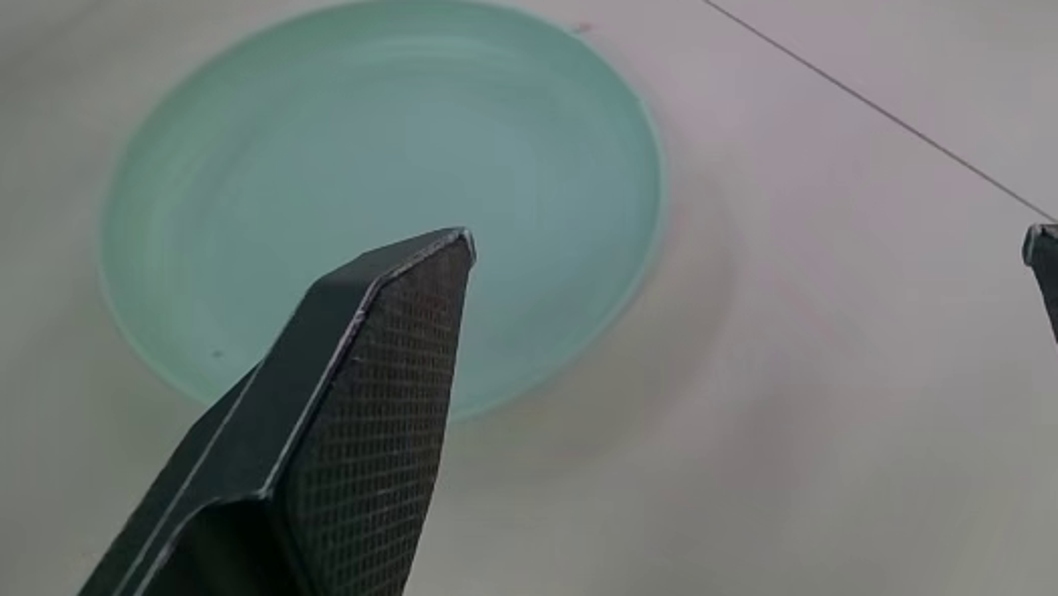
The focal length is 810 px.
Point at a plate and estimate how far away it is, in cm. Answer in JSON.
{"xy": [364, 126], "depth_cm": 32.9}
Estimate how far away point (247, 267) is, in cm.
28.2
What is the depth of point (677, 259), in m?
0.307
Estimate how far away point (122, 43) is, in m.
0.350
